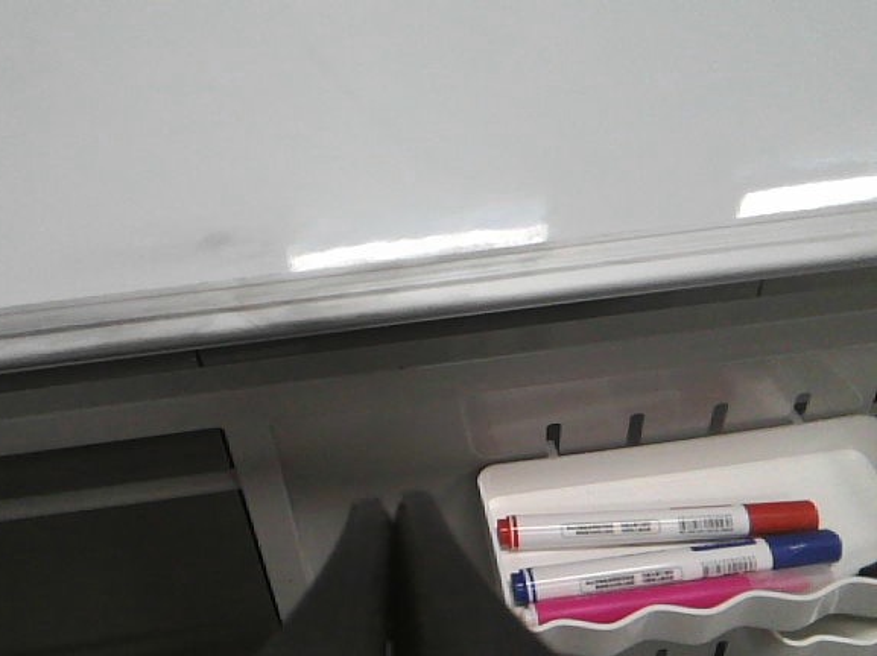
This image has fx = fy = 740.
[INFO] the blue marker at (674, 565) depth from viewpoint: 13 inches
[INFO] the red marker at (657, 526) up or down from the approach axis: Down
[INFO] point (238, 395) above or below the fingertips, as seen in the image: Above
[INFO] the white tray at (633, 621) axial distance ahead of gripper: 6 inches
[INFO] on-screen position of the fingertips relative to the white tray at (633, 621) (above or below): Above
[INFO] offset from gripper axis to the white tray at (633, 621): Right by 4 inches / down by 6 inches
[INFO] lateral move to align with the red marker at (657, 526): Right by 5 inches
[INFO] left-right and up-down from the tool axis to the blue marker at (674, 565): Right by 5 inches / down by 5 inches
